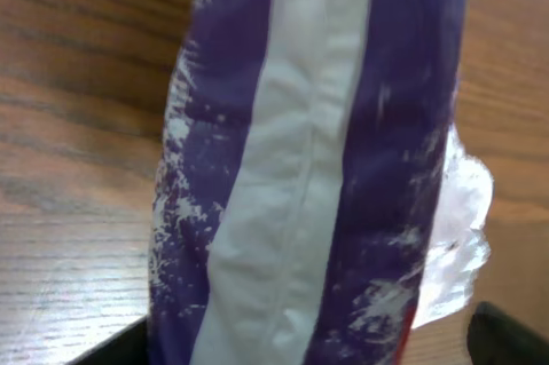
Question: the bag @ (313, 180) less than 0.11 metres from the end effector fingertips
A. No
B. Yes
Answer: B

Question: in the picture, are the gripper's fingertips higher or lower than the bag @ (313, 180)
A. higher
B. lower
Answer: B

